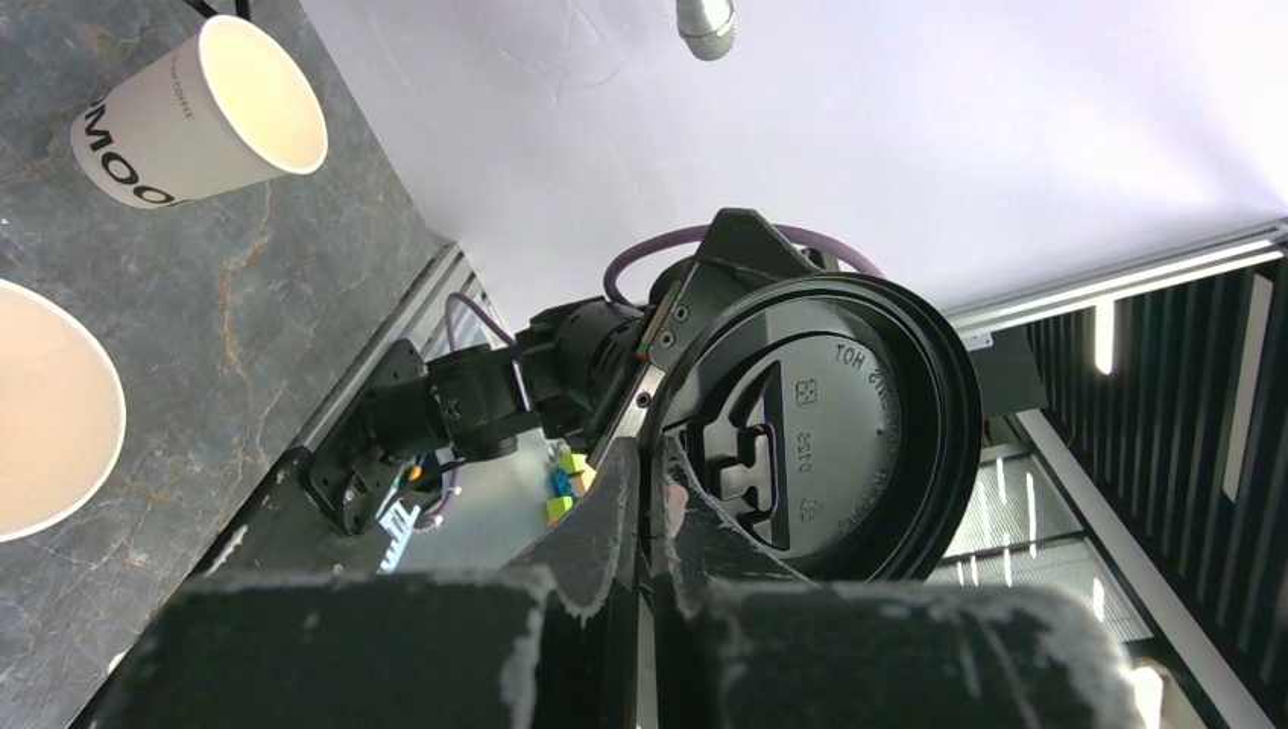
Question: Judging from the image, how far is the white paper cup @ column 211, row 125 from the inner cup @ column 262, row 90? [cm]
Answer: About 5.6 cm.

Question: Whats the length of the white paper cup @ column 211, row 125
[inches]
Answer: About 5.1 in.

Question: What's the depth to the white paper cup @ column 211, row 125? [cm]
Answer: About 34.1 cm.

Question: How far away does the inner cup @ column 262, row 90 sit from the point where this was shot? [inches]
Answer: About 15.1 in.

